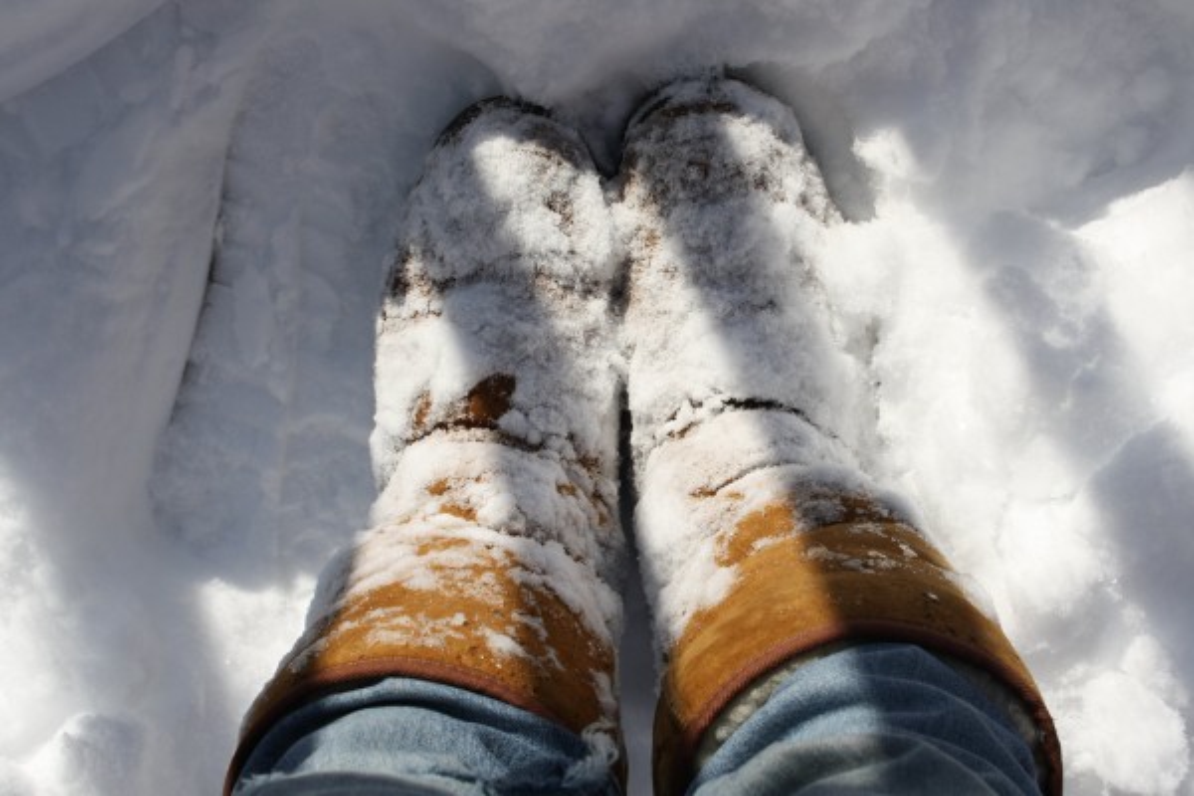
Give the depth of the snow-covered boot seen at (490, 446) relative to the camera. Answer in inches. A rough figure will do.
30 in

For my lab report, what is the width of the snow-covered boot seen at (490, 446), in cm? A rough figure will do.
12 cm

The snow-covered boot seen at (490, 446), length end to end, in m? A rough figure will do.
0.28 m

